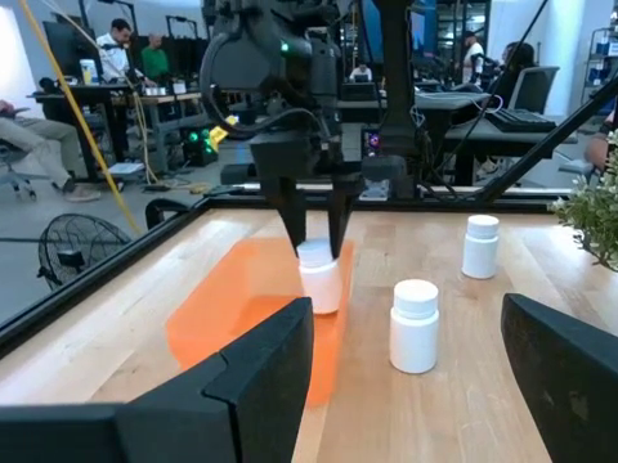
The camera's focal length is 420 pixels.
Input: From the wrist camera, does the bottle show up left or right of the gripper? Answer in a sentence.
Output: Pretty sure it's left.
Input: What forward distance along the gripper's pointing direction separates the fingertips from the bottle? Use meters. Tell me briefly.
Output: Around 0.264 m to go.
